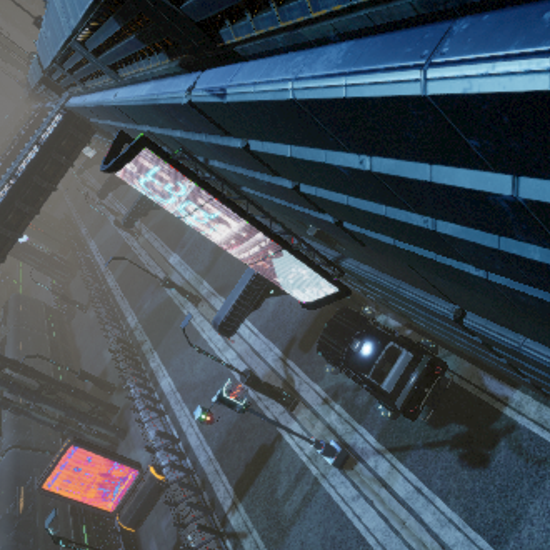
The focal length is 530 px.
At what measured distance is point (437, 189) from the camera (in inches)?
153

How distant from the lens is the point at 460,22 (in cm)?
263

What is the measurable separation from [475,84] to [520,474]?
43.7 ft

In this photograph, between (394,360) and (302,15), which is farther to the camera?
(394,360)

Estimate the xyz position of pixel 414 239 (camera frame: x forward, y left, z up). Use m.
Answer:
(5.77, -1.50, 0.41)

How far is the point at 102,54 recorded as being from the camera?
32.7 feet

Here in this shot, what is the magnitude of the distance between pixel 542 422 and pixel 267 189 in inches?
378

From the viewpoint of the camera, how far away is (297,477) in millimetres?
18653

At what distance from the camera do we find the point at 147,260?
41.2m

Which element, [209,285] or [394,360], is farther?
[209,285]

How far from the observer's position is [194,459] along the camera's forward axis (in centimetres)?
2356

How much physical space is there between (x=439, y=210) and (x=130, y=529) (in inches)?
932

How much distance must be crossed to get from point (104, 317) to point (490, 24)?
3822 centimetres

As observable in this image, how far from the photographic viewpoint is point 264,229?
40.2 ft

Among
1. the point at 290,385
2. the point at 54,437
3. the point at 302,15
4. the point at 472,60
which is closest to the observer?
the point at 472,60

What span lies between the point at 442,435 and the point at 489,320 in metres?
7.57

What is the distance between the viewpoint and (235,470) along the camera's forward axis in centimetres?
2116

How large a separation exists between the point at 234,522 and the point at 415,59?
19.8 m

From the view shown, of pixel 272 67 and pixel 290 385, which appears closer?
pixel 272 67

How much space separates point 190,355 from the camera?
2842 centimetres

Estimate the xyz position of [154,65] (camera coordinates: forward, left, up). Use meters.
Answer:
(7.76, 1.82, 3.16)

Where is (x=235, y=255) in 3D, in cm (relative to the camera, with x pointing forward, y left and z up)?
(3051, 225, 121)

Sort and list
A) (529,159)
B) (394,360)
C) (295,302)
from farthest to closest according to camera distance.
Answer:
(295,302) > (394,360) > (529,159)
